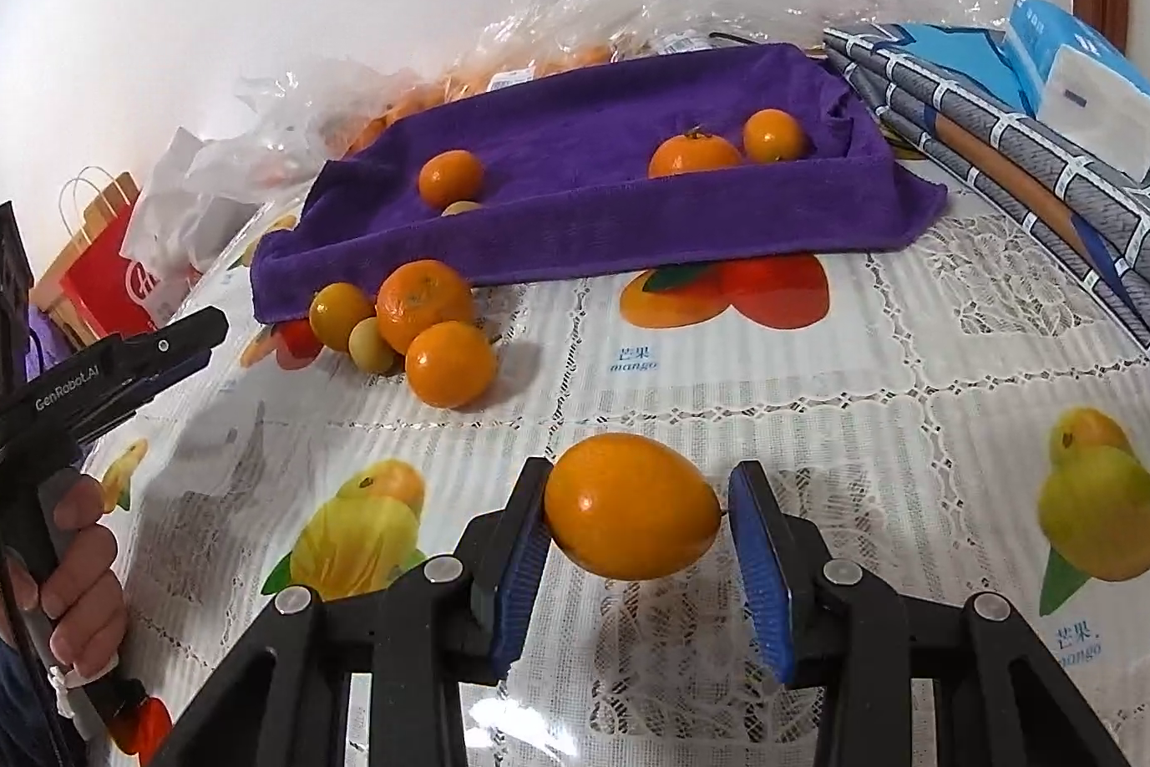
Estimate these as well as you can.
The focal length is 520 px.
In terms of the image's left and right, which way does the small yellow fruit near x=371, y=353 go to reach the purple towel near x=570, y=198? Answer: right
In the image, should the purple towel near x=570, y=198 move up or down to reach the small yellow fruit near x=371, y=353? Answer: down
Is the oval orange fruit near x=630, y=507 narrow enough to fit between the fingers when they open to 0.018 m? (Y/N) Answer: N
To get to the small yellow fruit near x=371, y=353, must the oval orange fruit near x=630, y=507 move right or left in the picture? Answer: left
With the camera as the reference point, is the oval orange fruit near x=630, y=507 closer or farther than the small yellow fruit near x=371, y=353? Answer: closer
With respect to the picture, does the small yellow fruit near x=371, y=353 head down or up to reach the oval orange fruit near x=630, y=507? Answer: down
